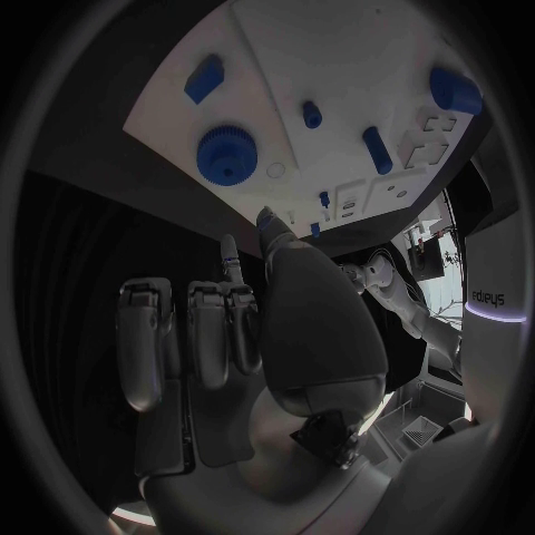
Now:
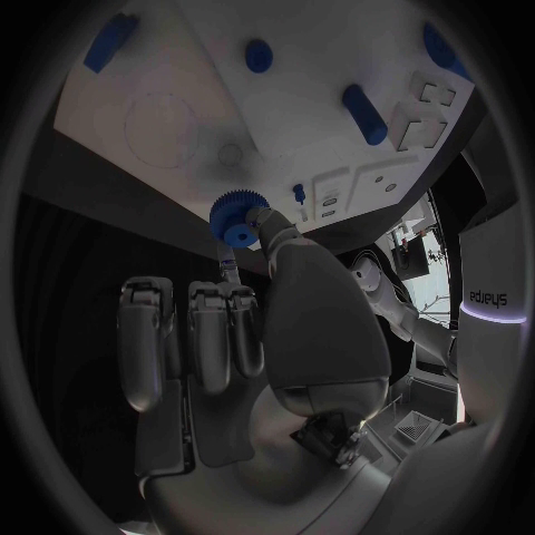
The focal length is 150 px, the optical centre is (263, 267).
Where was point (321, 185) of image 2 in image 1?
[342, 193]
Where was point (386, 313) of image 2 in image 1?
[398, 309]
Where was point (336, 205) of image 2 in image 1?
[354, 208]
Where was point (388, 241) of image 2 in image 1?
[404, 240]
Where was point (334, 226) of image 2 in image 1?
[352, 226]
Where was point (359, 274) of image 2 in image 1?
[372, 270]
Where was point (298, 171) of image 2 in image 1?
[325, 182]
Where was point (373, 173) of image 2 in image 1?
[386, 183]
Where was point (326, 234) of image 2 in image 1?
[343, 232]
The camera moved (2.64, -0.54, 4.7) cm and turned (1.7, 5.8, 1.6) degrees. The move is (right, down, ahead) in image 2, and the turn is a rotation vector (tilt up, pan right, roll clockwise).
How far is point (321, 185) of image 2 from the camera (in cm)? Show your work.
In image 1: (342, 193)
Lens distortion: too large to triangulate
Estimated depth ≈ 18.0 cm
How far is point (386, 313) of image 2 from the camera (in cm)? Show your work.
In image 1: (398, 309)
Lens distortion: too large to triangulate
Estimated depth ≈ 40.0 cm
